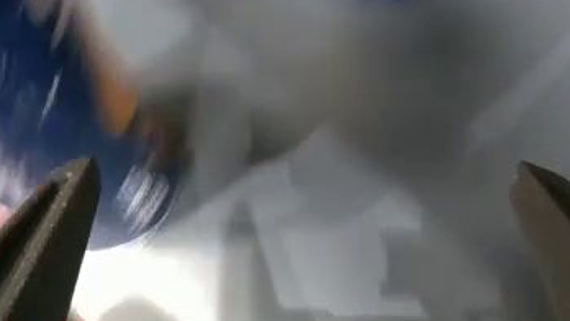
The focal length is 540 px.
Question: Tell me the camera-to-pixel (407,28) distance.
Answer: 0.239 m

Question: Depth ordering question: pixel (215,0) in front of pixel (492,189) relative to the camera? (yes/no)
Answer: no

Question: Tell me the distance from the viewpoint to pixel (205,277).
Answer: 0.204 m

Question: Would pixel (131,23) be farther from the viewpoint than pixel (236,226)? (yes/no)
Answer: yes

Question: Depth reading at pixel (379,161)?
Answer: 0.216 m

